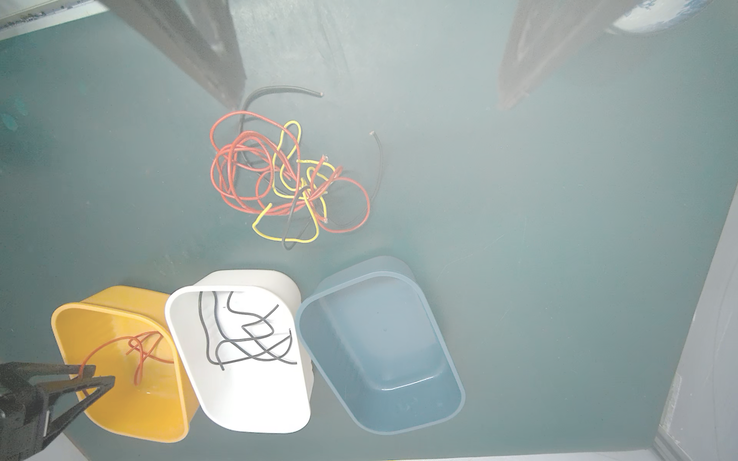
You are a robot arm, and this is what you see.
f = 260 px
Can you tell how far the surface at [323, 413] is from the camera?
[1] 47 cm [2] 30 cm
1
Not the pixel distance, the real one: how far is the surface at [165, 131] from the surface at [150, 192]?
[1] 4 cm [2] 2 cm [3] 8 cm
3
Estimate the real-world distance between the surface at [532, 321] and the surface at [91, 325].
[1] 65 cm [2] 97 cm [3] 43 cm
1
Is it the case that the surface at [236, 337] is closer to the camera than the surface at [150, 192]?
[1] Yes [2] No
2
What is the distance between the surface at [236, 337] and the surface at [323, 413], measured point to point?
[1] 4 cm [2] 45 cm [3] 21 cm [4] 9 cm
3
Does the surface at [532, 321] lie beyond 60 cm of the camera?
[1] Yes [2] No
2
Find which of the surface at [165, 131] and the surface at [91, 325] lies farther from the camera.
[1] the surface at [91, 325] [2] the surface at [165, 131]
1
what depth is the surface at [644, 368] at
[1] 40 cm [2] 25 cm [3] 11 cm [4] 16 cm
1
